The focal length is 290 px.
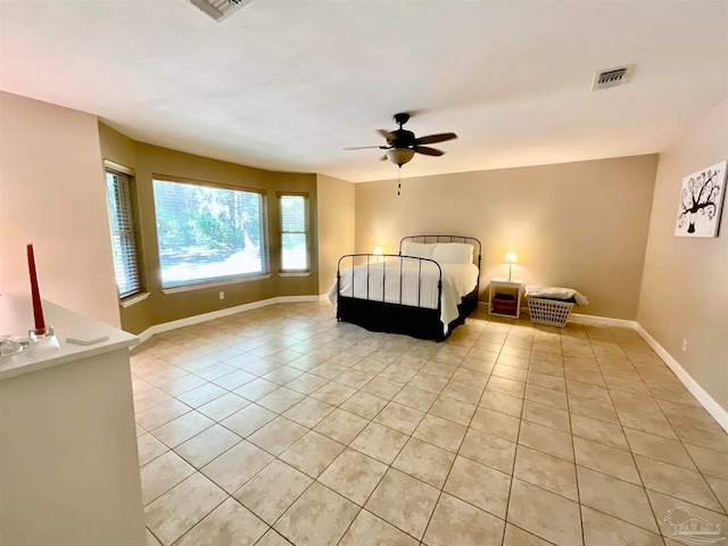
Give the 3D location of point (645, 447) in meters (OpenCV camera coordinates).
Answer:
(1.85, 1.15, 1.92)

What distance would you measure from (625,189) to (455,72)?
3718 millimetres

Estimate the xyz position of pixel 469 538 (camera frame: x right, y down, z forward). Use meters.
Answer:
(0.48, 1.22, 1.34)

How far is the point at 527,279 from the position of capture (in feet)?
16.0

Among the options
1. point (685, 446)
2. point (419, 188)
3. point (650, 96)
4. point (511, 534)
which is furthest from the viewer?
point (419, 188)

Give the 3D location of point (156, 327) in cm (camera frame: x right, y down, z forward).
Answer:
(-283, 74, 398)

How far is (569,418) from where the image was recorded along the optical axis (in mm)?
2219

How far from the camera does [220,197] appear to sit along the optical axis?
4.61 m

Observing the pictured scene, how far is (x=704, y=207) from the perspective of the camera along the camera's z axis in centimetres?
255

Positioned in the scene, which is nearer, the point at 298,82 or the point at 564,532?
the point at 564,532

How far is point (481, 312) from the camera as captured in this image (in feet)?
16.8

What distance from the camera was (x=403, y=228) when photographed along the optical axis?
6.00 meters

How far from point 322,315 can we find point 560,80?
160 inches

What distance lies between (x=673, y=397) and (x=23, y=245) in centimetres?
562

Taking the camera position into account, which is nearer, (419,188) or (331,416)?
(331,416)

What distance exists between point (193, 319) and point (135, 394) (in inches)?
79.9

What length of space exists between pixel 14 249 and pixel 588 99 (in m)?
4.85

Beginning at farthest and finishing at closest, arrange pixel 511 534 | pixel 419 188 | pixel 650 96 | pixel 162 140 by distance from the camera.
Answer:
pixel 419 188 > pixel 162 140 > pixel 650 96 > pixel 511 534

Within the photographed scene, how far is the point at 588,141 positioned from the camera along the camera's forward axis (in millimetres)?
3430

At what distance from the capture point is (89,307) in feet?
9.31

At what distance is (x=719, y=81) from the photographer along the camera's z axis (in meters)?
2.07

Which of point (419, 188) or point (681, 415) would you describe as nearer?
point (681, 415)

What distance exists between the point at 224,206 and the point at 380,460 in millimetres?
4323
